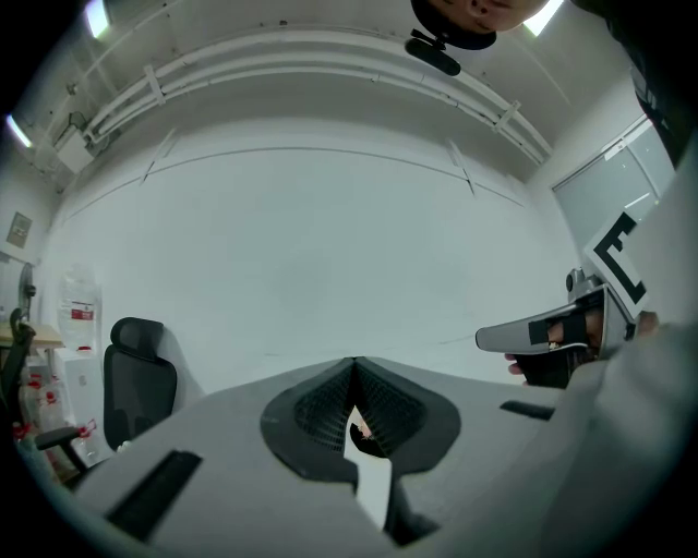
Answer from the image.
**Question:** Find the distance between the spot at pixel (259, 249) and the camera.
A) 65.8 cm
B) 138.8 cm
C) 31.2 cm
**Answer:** A

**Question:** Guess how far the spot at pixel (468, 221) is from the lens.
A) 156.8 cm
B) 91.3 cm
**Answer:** B

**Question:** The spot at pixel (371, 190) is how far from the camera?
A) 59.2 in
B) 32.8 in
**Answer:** B

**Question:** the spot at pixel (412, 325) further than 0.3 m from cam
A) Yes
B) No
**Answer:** A

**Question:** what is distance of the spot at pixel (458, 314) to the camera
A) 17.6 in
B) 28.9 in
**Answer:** B

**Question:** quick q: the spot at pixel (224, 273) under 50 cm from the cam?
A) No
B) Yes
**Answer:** A

